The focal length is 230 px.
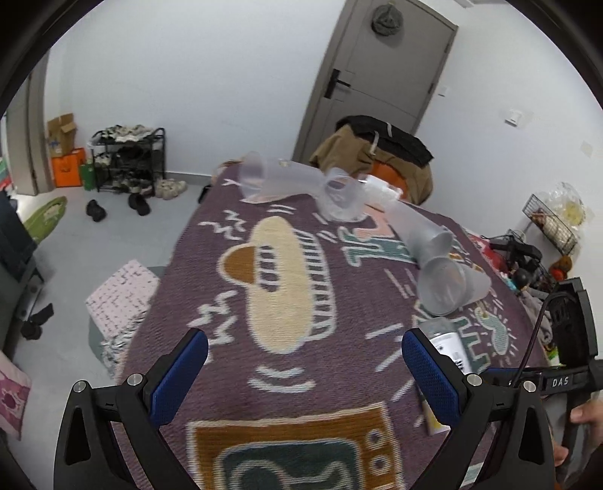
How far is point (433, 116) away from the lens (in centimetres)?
127.3

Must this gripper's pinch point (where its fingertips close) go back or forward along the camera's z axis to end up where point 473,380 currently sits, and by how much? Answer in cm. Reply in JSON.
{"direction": "back", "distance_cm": 7.0}

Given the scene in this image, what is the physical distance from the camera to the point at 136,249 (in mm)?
1082

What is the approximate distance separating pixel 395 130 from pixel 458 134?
1.867 ft

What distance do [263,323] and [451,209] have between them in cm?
138.1

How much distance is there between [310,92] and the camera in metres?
1.27

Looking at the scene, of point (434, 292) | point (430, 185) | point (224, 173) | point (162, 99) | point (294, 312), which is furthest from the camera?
point (162, 99)

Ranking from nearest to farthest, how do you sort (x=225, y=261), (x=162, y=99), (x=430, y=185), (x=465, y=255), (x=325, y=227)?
(x=225, y=261)
(x=325, y=227)
(x=465, y=255)
(x=430, y=185)
(x=162, y=99)

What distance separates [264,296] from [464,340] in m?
0.31

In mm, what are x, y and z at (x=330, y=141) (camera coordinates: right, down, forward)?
(122, -550, 952)

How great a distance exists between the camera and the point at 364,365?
224mm

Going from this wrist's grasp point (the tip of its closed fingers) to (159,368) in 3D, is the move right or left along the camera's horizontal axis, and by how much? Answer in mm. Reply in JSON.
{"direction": "left", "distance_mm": 55}

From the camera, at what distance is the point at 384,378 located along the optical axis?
21.7 cm

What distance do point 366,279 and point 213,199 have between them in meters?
0.28

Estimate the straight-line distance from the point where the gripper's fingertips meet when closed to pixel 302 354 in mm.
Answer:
102

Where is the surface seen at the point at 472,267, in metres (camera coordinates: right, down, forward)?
(0.418, 0.013, 0.466)

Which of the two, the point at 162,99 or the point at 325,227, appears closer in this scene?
the point at 325,227

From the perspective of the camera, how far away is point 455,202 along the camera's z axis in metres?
1.14

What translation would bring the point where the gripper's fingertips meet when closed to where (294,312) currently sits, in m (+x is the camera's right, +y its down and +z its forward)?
(-0.009, 0.020, 0.120)

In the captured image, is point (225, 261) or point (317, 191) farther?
point (317, 191)

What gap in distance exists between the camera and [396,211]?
0.44 m

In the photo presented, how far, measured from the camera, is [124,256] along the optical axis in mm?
1018

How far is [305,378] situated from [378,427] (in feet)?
0.30

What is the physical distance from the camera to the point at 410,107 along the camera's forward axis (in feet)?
4.43

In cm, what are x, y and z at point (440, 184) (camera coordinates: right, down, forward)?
(89.1, -50.3, 126.9)

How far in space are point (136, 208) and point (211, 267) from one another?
148.6 cm
